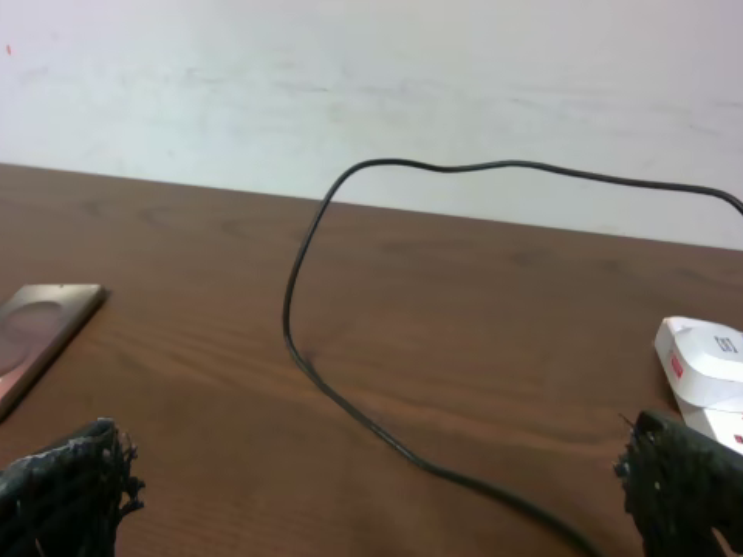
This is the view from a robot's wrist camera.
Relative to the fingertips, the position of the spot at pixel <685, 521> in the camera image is lower.
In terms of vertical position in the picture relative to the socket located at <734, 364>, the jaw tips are further down.
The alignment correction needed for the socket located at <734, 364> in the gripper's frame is 21.6 cm right and 9.7 cm down.
